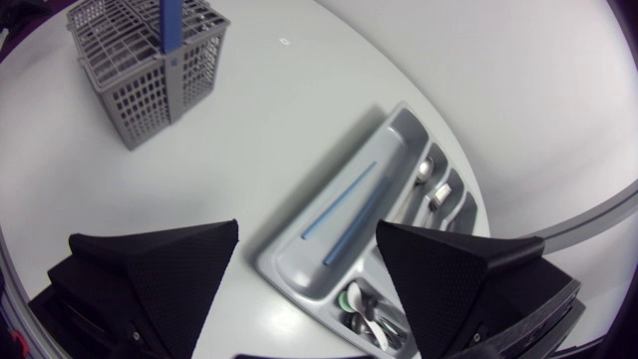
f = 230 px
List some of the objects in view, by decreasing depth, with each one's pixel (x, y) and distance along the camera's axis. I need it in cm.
metal spoon: [426, 168]; 38.3 cm
blue chopstick: [384, 182]; 35.0 cm
gray cutlery tray: [400, 174]; 34.7 cm
metal spoon: [354, 293]; 23.9 cm
metal spoon: [356, 323]; 22.6 cm

